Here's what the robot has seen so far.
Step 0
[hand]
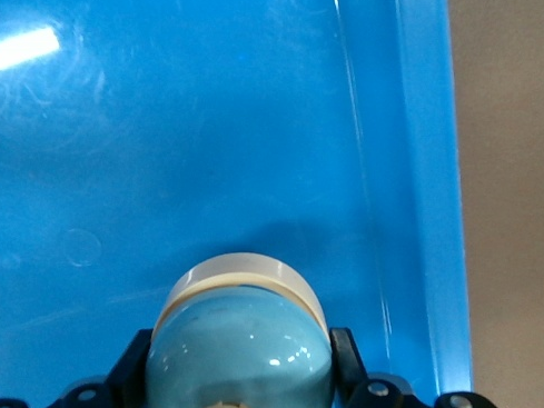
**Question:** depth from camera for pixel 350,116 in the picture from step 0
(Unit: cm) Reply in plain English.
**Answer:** Close to 15.1 cm.

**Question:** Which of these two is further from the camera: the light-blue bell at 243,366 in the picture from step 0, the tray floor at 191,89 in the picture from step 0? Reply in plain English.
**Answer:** The tray floor is the farther one.

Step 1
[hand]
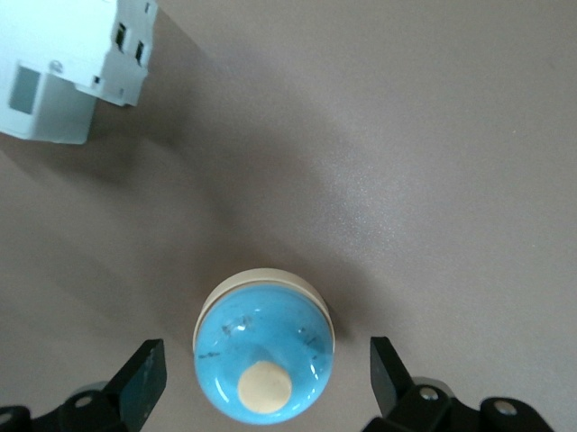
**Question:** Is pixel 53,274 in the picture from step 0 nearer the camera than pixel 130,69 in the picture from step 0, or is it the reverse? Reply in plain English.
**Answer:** Pixel 130,69 in the picture from step 0, I think.

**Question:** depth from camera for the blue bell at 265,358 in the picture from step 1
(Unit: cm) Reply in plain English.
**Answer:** Depth: 12.6 cm.

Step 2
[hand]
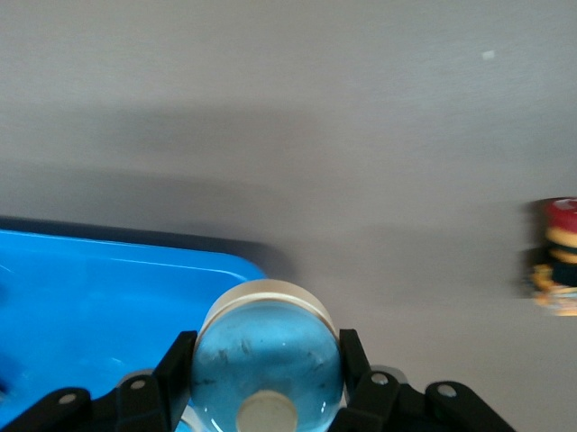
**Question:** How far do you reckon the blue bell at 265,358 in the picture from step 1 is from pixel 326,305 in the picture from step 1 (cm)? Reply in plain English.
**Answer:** Best guess: 4.7 cm.

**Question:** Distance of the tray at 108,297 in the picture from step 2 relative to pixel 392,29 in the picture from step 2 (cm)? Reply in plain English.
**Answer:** They're about 28.9 cm apart.

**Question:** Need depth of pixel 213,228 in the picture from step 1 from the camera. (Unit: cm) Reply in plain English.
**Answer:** I'd say 15.5 cm.

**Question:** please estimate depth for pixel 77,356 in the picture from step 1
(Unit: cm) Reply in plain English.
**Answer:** Approximately 16.1 cm.

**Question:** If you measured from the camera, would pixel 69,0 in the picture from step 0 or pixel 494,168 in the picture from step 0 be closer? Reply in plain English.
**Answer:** Pixel 69,0 in the picture from step 0 is closer.

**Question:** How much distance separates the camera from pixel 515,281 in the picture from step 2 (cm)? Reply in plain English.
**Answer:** Approximately 26.2 cm.

